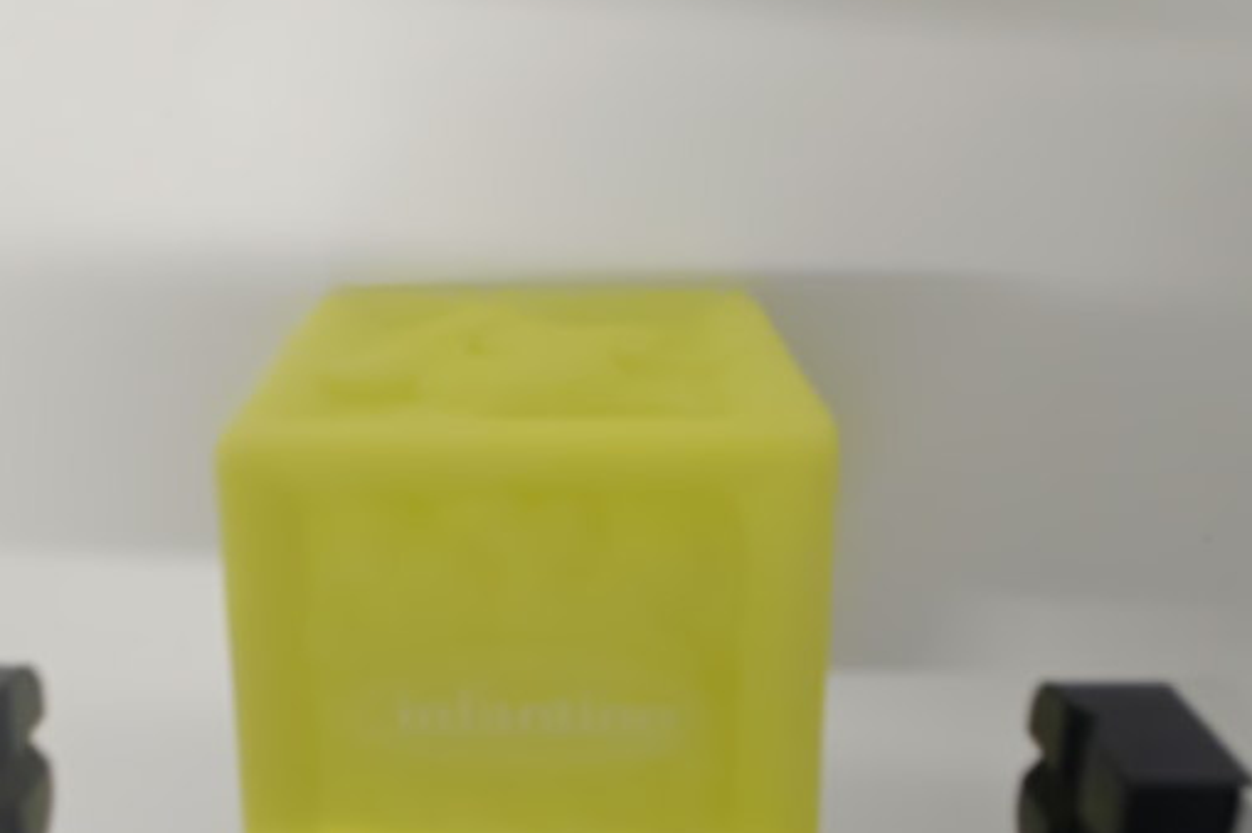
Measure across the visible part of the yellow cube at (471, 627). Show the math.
True size ~ 5.2 cm
Edges: (232, 627), (826, 627)
Size in pixels = 826 - 232 = 594 px
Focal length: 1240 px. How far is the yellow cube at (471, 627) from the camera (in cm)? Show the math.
Depth = focal length * true size / size in pixels = 1240 * 5.2 / 594 = 10.9 cm
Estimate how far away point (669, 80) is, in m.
0.148
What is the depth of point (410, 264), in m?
0.154
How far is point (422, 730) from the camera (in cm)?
11.1
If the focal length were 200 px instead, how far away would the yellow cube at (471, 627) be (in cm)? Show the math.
Depth = focal length * true size / size in pixels = 200 * 5.2 / 594 = 1.8 cm
